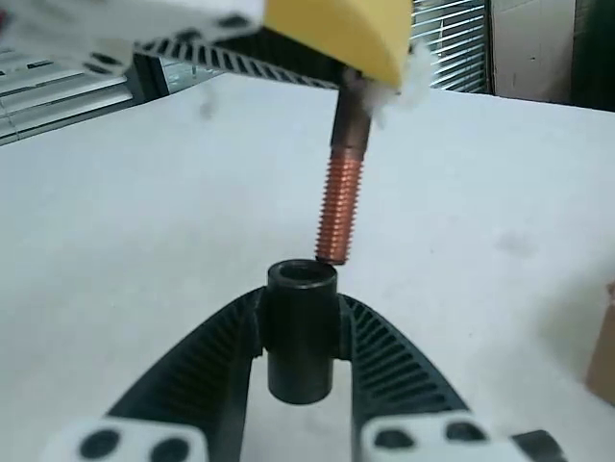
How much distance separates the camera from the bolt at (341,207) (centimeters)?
11.7 centimeters
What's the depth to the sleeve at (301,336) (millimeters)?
114 millimeters
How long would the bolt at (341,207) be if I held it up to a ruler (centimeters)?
4.5 centimeters
